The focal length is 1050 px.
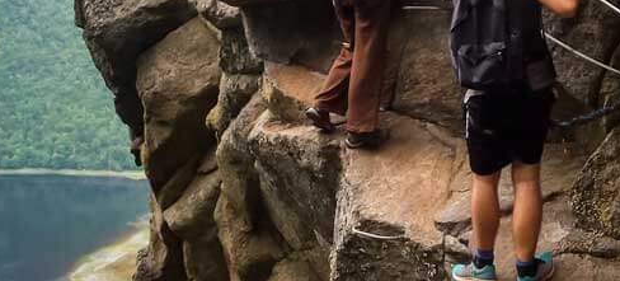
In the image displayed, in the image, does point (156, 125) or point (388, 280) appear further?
point (156, 125)

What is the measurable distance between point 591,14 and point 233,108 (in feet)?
22.0

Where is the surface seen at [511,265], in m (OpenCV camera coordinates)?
(1.44, 0.89, 7.47)

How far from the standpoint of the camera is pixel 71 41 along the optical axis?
59.5 m

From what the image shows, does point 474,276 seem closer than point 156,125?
Yes

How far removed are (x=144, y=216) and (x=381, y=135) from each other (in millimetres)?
37513

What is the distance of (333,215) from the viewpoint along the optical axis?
1066cm

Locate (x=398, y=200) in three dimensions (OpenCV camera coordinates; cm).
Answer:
(73, 49, 866)

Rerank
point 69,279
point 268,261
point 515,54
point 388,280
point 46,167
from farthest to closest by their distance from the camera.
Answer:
point 46,167 > point 69,279 > point 268,261 > point 388,280 > point 515,54

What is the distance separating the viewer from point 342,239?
8.78 meters

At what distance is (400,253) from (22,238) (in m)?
38.6

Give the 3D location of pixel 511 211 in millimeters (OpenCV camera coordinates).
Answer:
(1548, 546, 8036)

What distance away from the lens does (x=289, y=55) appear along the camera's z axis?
11.4 m

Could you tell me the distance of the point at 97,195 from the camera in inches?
1949

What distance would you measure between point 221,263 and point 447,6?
7833 millimetres

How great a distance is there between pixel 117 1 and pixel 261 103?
4.68 metres

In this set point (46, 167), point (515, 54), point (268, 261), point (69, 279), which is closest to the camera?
point (515, 54)

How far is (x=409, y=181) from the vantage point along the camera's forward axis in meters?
8.88

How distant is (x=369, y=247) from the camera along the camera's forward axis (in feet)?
28.1

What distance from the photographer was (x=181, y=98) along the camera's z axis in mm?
15819

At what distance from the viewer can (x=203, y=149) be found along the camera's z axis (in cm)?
1644

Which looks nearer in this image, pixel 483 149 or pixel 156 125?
pixel 483 149

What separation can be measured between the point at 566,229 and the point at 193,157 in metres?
9.57
